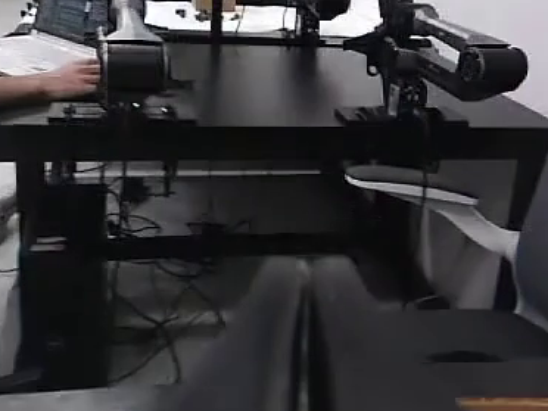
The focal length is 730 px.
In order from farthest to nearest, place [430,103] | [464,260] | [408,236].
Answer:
[408,236], [464,260], [430,103]

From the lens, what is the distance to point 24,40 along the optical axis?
186.4 centimetres

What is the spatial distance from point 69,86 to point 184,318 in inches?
36.55

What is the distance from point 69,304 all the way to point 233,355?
1687 millimetres

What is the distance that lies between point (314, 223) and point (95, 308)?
3.499 ft

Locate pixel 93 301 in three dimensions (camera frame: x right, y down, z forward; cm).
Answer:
(-42.2, 22.1, 176.7)

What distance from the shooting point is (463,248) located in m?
1.878

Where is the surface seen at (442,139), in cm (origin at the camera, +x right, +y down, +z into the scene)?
(32.6, -12.7, 138.9)

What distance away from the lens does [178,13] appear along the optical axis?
8.308 ft

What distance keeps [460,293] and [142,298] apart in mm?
925

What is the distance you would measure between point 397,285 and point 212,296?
0.557 metres

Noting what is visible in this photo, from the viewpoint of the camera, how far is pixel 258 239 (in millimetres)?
2453

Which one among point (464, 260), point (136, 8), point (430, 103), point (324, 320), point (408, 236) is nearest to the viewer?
point (324, 320)

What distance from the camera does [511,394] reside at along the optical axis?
0.629m

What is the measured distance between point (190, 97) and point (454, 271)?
880 millimetres

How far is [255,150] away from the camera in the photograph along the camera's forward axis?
1.367 metres

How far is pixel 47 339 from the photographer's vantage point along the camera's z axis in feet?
5.666

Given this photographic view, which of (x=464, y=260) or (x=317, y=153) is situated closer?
(x=317, y=153)

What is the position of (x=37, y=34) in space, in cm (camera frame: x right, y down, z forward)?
(-63.4, -45.9, 194.0)

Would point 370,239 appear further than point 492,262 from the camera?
Yes

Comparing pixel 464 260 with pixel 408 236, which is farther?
pixel 408 236

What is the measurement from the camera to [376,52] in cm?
147.5

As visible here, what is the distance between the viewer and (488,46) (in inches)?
43.97
